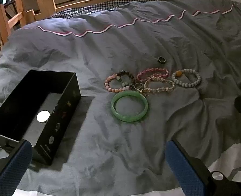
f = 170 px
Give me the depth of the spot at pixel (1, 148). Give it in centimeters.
25 centimeters
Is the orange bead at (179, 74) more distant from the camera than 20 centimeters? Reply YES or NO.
YES
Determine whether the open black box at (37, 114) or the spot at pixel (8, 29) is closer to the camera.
The open black box at (37, 114)
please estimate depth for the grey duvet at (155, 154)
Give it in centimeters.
25 centimeters
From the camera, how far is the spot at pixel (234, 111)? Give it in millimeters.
267 millimeters
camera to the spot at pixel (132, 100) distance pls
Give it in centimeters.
34 centimeters
